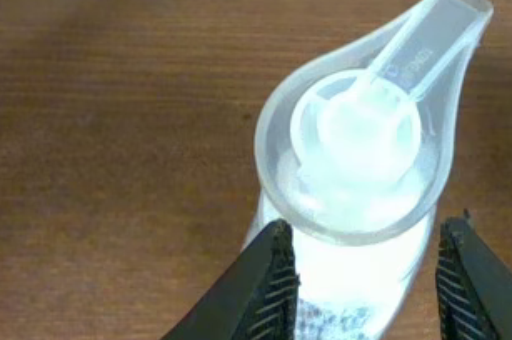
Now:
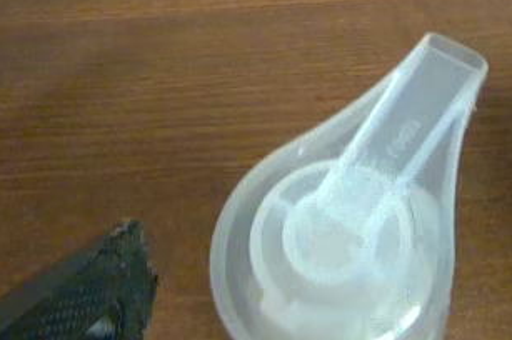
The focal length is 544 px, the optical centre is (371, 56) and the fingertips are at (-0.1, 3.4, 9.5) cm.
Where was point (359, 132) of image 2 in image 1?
[384, 49]
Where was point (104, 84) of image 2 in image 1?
[117, 17]
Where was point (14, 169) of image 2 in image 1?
[28, 88]
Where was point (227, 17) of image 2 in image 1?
out of view
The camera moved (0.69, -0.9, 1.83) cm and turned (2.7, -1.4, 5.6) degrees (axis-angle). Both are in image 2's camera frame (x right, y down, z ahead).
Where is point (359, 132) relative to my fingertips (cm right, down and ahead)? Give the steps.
Same point in image 1: (384, 49)
Lens distortion: small
Corrected for the turn = (384, 49) rotated by (-2.7, 1.4, -5.6) degrees = (398, 73)
Parallax in y = 73 - 132 = -59 px
Pixels from centre = 73 - 56 = 17 px
Depth = (focal length · move down - pixels from centre · move ahead) / parallax = (544 · (-0.9) - 17 · 1.83) / (-59) = (-489.6 - 31.11) / (-59) = -520.71 / (-59) = 8.8 cm
Right of the camera = (x - centre x) · depth / focal length = (359 - 371) · 8.8 / 544 = -0.2 cm
Down from the camera = (y - centre y) · depth / focal length = (132 - 56) · 8.8 / 544 = 1.2 cm
From the fingertips = (right, down, depth) - fingertips = (-0.2, 1.2, 8.8) - (-0.1, 3.4, 9.5) = (-0.1, -2.2, -0.7) cm
Between the fingers? no
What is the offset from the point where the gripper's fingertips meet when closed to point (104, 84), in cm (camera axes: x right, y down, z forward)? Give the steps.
Same point in image 1: (117, 17)
Lens distortion: small
Corrected for the turn = (117, 17) rotated by (-2.7, 1.4, -5.6) degrees = (132, 67)
Parallax in x = 132 - 104 = 28 px
Pixels from centre = 132 - 371 = -239 px
Depth = (focal length · move right - pixels from centre · move ahead) / parallax = (544 · 0.69 - (-239) · 1.83) / 28 = (375.36 - (-437.37)) / 28 = 812.73 / 28 = 29.0 cm
Right of the camera ≈ -14.4 cm
Down from the camera ≈ 1.5 cm
From the fingertips = (right, down, depth) - fingertips = (-14.4, 1.5, 29.0) - (-0.1, 3.4, 9.5) = (-14.3, -1.9, 19.5) cm
Between the fingers? no
